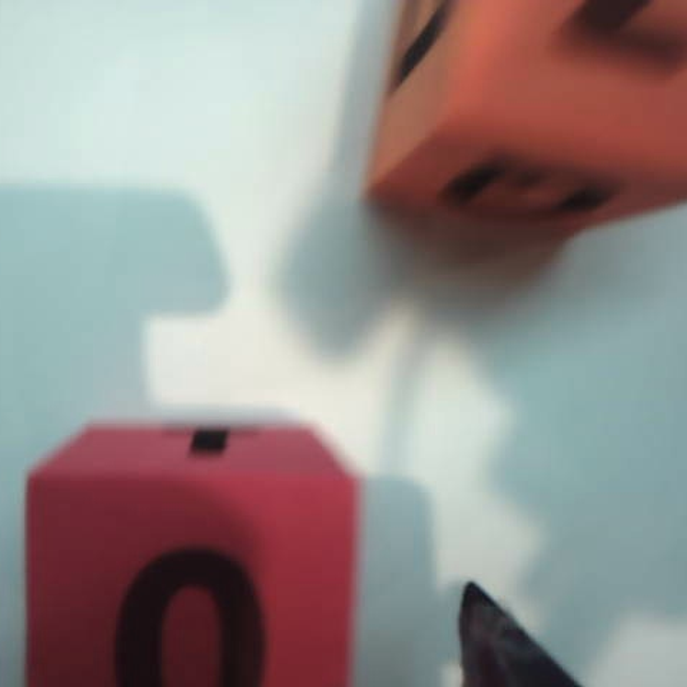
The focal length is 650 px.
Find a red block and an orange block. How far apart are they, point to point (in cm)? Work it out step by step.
Red block: at (191, 551), depth ≈ 9.8 cm
Orange block: at (537, 113), depth ≈ 9.7 cm
Offset in the image plane ≈ 8.3 cm
Depth offset = 9.8 - 9.7 = 0.1 cm
Total distance = √(offset in the image plane² + depth offset²) = √(8.3² + 0.1²) = 8.3 cm
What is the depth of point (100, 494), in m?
0.096
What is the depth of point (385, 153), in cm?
13.3
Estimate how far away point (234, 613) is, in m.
0.099
